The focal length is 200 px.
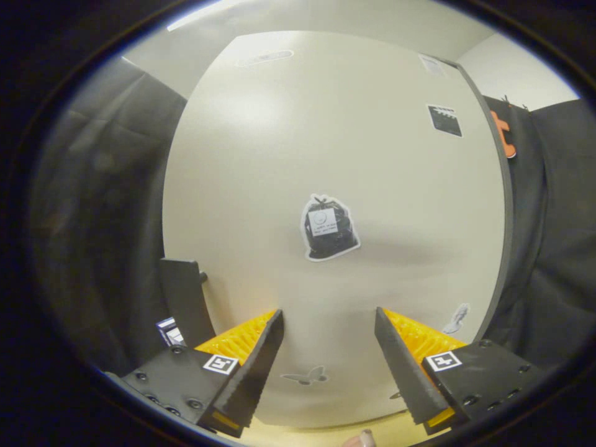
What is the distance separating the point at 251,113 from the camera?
5.46 inches

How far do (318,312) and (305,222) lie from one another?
75 mm

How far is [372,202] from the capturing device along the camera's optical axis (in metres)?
0.13

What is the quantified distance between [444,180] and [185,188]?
203 millimetres

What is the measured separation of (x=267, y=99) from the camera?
13.7 centimetres

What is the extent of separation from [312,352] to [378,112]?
0.23 meters

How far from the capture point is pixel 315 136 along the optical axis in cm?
13.3

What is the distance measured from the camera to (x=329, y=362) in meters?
0.13

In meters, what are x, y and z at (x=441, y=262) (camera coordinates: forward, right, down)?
(0.122, 0.106, 0.034)

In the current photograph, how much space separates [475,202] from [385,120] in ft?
0.35

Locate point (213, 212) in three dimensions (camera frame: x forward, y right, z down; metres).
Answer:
(0.142, -0.063, -0.010)

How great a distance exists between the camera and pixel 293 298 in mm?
136

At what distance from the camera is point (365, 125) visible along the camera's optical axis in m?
0.13

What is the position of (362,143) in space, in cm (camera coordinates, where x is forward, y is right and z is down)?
(12.9, 4.4, -6.6)

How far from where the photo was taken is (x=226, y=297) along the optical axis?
0.14 metres

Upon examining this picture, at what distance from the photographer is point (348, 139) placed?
0.13 metres

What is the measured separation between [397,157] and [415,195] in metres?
0.03

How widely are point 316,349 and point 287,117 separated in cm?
21.0
